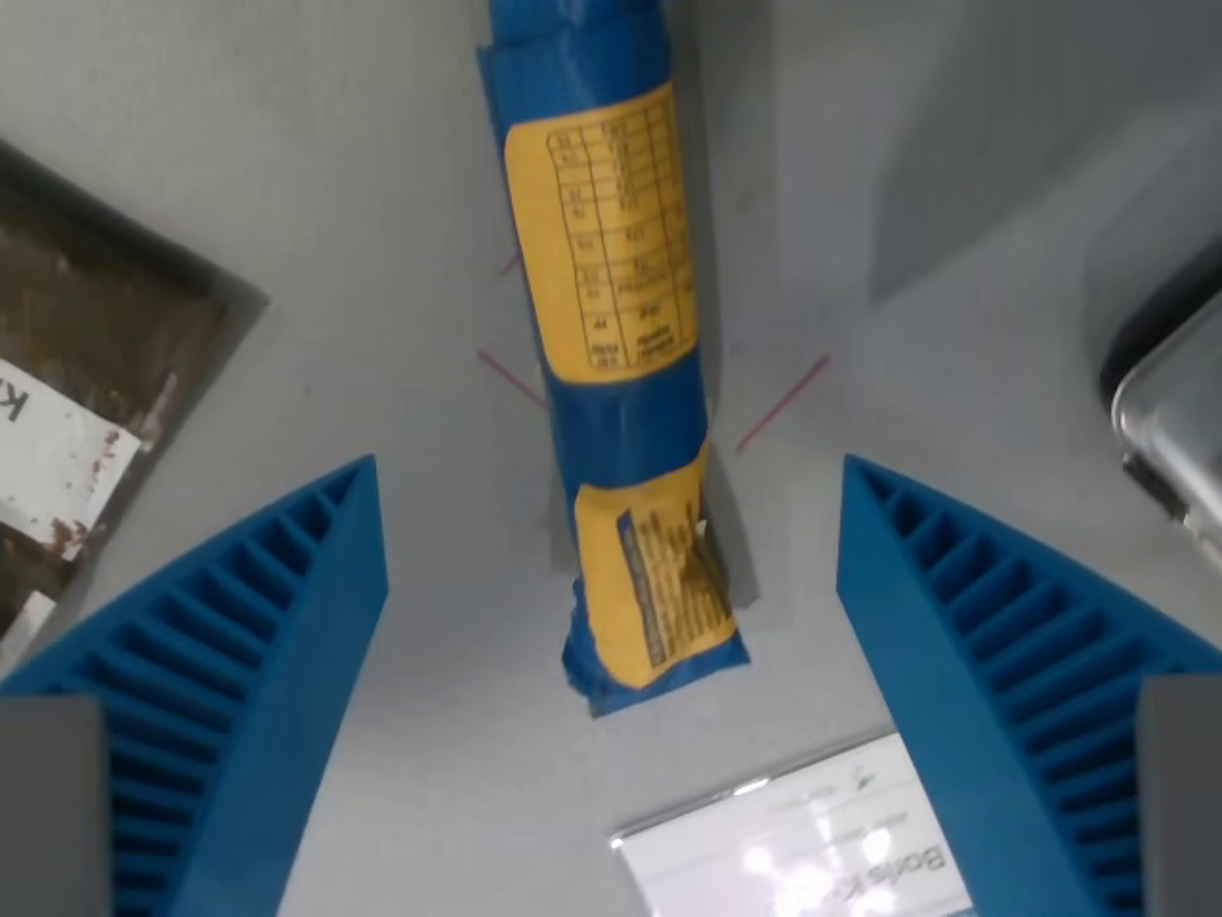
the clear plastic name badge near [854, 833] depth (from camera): 300 millimeters
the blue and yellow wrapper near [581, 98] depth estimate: 200 millimeters
